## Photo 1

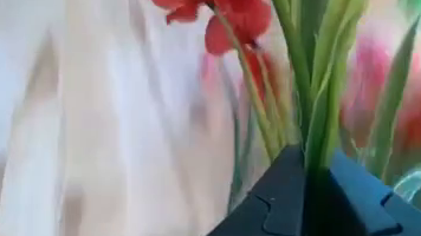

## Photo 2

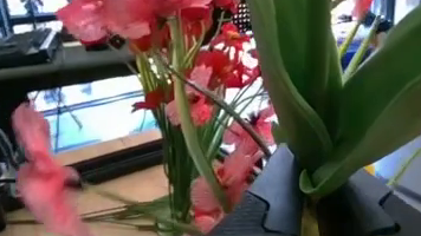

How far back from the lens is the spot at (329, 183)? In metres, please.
About 0.079m
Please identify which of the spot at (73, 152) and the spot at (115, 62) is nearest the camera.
The spot at (73, 152)
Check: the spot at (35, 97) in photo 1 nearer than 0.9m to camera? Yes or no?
Yes
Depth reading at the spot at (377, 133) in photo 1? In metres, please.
About 0.274m
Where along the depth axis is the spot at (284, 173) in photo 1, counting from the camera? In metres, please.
About 0.085m
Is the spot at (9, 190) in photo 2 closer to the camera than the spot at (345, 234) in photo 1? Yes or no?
No
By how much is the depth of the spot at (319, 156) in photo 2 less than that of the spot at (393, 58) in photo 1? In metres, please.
0.235m
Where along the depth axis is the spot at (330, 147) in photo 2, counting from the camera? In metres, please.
About 0.089m
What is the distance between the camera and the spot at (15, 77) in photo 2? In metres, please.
About 0.991m
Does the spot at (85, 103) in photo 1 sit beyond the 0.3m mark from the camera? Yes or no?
Yes
